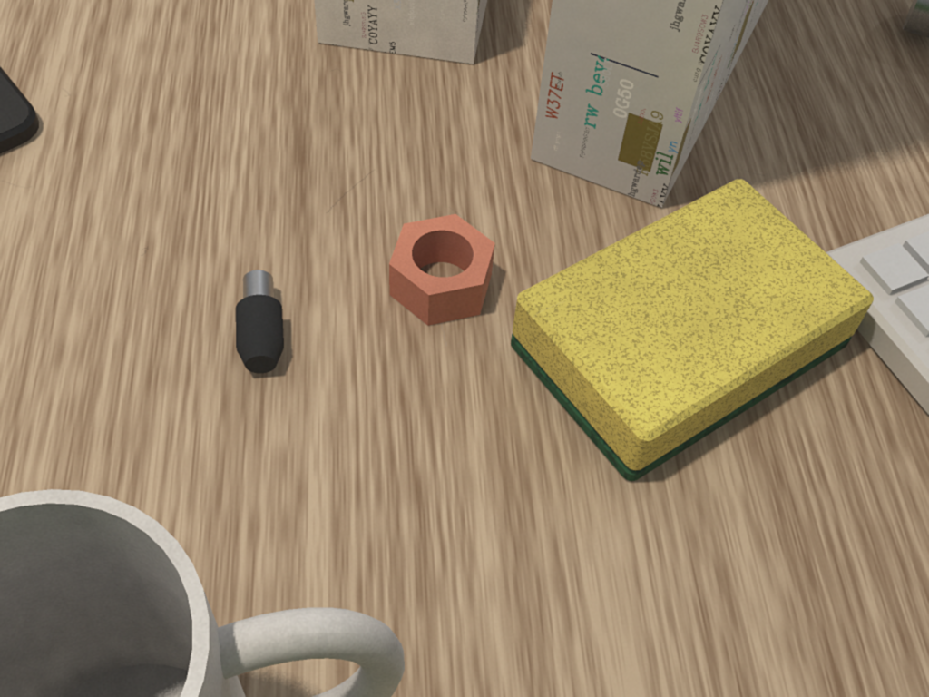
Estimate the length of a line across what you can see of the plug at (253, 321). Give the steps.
True span ≈ 1.5 cm
Edge pixels: (236, 321), (282, 321)
Span in pixels = 282 - 236 = 46 px
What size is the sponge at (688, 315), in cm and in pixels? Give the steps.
True span ≈ 10.1 cm
Edge pixels: (557, 399), (810, 238)
Span in pixels = √((810 - 557)² + (399 - 238)²) = 300 px
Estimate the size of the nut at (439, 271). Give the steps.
True span ≈ 4.0 cm
Edge pixels: (424, 322), (456, 215)
Span in pixels = √((456 - 424)² + (322 - 215)²) = 112 px
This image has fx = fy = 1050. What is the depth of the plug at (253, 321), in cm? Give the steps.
Distance = focal length · true span / span in pixels = 1050 · 1.5 / 46 = 34.2 cm
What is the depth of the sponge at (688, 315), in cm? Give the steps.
Distance = focal length · true span / span in pixels = 1050 · 10.1 / 300 = 35.4 cm
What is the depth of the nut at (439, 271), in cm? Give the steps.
Distance = focal length · true span / span in pixels = 1050 · 4.0 / 112 = 37.5 cm
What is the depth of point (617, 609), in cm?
30.1
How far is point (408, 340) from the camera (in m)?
0.352
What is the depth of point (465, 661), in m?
0.290
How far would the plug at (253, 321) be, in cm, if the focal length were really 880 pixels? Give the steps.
Distance = focal length · true span / span in pixels = 880 · 1.5 / 46 = 28.7 cm
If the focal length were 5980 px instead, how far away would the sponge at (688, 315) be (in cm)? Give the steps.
Distance = focal length · true span / span in pixels = 5980 · 10.1 / 300 = 201.3 cm
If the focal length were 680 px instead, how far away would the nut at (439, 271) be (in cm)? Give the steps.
Distance = focal length · true span / span in pixels = 680 · 4.0 / 112 = 24.3 cm
